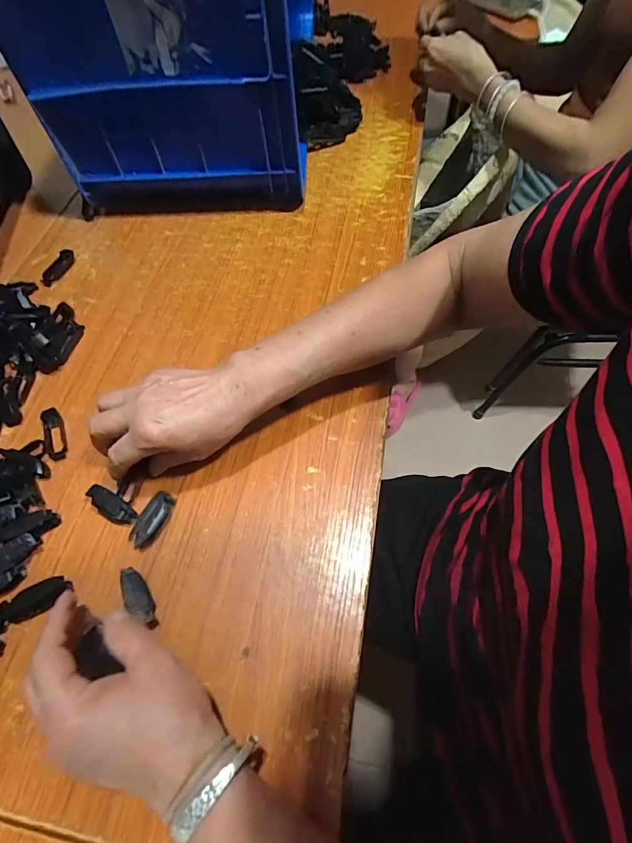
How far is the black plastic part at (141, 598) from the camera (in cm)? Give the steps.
Edge pixels: (126, 568), (151, 629)
Physical size: about 5.3 cm
Apparent size = sqrt((151 - 126)^2 + (629 - 568)^2) = 66 px
Focal length: about 410 px
Distance from the camera = focal length * physical size / apparent size = 410 * 5.3 / 66 = 32.9 cm
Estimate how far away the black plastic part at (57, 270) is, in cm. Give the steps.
Edge pixels: (72, 251), (44, 286)
Physical size: about 5.9 cm
Apparent size = sqrt((72 - 44)^2 + (286 - 251)^2) = 45 px
Distance from the camera = focal length * physical size / apparent size = 410 * 5.9 / 45 = 53.8 cm
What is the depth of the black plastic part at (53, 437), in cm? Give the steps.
Edge pixels: (49, 408), (58, 460)
Physical size: about 5.4 cm
Apparent size = sqrt((58 - 49)^2 + (460 - 408)^2) = 53 px
Distance from the camera = focal length * physical size / apparent size = 410 * 5.4 / 53 = 41.8 cm
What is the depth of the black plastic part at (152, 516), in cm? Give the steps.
Edge pixels: (168, 493), (134, 548)
Physical size: about 5.7 cm
Apparent size = sqrt((168 - 134)^2 + (548 - 493)^2) = 65 px
Distance from the camera = focal length * physical size / apparent size = 410 * 5.7 / 65 = 36.0 cm
